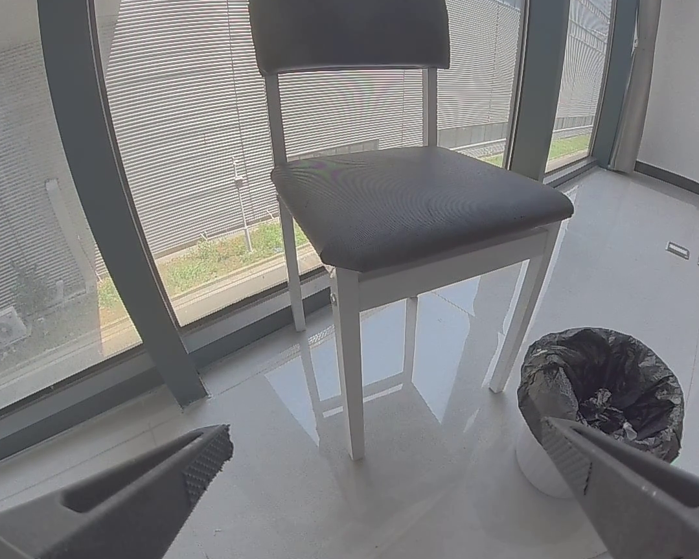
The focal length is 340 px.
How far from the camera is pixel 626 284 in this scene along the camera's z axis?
0.946 meters

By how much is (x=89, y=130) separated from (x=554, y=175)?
2.142 m

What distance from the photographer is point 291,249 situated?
71.8cm

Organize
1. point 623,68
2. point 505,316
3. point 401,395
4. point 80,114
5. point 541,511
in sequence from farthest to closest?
point 623,68, point 505,316, point 401,395, point 541,511, point 80,114

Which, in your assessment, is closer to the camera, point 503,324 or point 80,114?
point 80,114

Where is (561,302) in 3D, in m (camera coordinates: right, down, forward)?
(0.644, 0.076, 0.902)

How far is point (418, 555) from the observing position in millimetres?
429

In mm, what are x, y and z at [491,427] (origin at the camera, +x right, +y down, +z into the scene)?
(279, 300, 604)

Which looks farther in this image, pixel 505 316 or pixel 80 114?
pixel 505 316

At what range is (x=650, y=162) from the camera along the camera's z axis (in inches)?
76.90

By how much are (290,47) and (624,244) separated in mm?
1473

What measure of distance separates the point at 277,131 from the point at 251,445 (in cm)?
59.5

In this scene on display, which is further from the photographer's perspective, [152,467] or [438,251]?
[438,251]

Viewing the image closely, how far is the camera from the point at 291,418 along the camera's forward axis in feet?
2.123

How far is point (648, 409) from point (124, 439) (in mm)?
961

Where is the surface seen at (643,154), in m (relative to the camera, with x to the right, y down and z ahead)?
(2.333, -0.988, 1.974)

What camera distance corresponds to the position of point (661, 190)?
1743mm

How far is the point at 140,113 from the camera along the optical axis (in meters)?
0.529

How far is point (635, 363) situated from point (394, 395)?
46.5 centimetres

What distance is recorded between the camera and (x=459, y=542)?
1.435 feet

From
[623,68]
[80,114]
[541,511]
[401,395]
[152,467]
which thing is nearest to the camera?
[152,467]

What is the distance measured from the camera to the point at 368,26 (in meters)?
0.509

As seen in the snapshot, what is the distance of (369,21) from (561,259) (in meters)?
1.039
